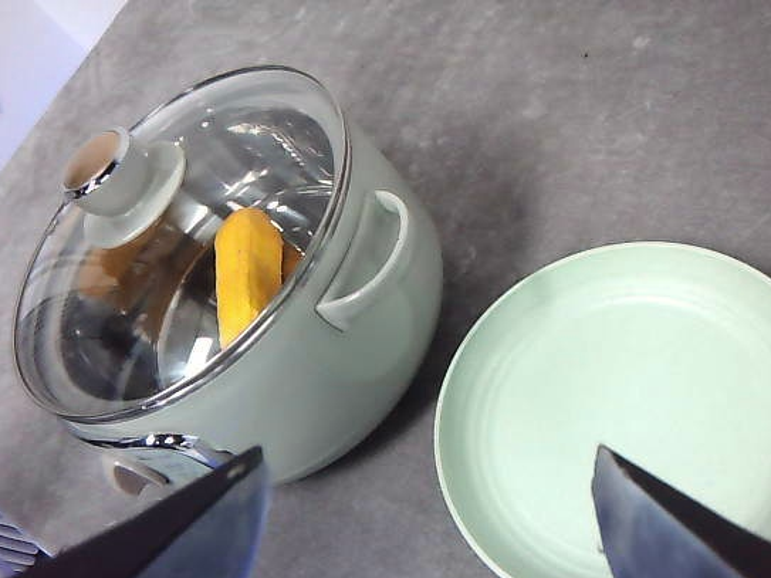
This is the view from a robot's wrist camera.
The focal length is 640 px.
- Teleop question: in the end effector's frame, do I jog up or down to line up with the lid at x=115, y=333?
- It's down.
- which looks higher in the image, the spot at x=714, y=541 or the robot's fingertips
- In the image, the robot's fingertips appear higher than the spot at x=714, y=541.
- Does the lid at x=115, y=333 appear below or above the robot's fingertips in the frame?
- In the frame, the lid at x=115, y=333 is above the robot's fingertips.
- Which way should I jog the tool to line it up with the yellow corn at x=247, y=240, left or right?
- That's left.
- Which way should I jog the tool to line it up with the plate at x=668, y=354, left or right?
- That's right.
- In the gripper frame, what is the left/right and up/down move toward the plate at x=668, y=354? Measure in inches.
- It's 5.0 inches right and 2.4 inches down.
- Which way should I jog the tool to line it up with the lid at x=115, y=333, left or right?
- That's left.
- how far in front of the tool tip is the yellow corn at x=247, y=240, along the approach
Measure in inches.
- The yellow corn at x=247, y=240 is 12.1 inches ahead.
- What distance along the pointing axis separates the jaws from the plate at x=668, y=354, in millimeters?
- Around 204 millimeters forward.
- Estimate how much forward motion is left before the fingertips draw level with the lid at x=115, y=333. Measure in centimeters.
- 28.2 centimeters.
